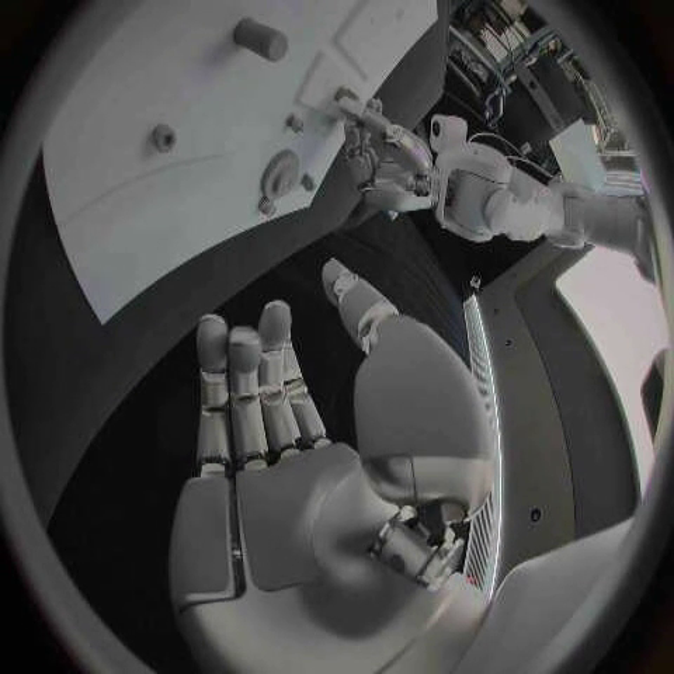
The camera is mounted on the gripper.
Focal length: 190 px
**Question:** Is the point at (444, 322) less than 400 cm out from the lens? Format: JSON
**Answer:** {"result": true}

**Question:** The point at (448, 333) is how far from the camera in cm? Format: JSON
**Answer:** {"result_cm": 157.4}

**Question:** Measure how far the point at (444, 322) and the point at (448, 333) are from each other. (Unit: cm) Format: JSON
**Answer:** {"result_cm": 9.6}

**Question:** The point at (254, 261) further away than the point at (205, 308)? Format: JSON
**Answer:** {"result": true}

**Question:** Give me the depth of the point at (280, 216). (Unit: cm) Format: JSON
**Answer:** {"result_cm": 31.5}

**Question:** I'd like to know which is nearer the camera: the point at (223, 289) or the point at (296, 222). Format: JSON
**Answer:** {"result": "point at (223, 289)"}

